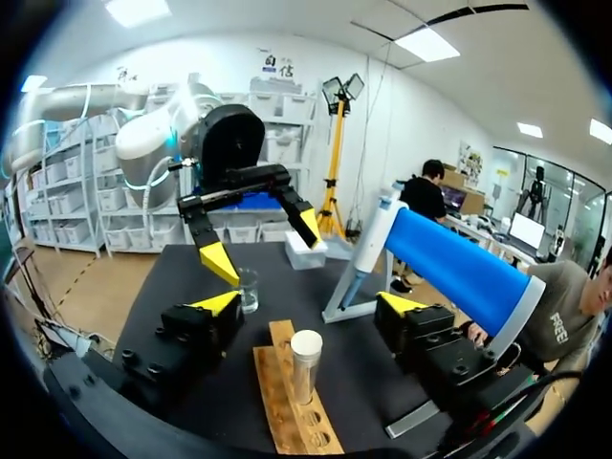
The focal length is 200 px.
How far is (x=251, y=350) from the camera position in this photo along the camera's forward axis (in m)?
0.31

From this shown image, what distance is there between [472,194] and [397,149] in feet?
4.72

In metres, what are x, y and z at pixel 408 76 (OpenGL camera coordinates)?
(1.540, 2.300, -2.243)

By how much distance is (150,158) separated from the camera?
0.23m

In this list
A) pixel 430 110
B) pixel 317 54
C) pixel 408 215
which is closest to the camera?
pixel 408 215

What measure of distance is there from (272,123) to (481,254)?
6.488 feet

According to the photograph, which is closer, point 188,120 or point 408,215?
point 188,120

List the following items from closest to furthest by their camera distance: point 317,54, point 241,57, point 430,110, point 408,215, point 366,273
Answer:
point 408,215
point 366,273
point 241,57
point 317,54
point 430,110

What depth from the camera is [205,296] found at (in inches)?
16.37

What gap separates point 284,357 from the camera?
226 millimetres

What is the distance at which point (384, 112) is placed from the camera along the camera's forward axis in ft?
7.79

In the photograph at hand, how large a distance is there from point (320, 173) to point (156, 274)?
2.19 meters

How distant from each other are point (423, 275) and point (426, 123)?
3424 mm

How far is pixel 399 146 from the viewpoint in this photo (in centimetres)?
262.8

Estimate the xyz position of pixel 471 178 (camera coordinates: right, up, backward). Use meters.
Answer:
(3.650, 1.018, -3.391)

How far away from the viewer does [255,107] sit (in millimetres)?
1539

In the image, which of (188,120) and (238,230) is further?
(238,230)

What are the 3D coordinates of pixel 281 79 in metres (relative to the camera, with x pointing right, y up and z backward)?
(-0.326, 1.645, -1.875)

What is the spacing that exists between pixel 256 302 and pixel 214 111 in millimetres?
375

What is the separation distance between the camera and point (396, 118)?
2.45 m

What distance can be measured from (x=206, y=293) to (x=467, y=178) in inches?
189.51

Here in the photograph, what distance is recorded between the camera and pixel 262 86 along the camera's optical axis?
6.066 ft
